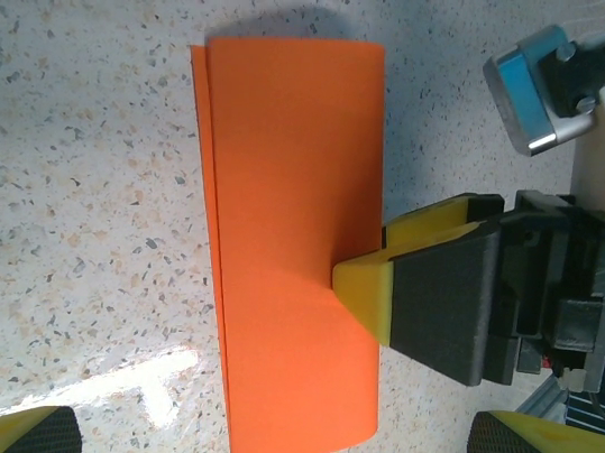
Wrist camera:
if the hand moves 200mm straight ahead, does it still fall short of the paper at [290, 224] No.
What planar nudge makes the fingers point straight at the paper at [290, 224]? Right: 7mm, up: 4mm.
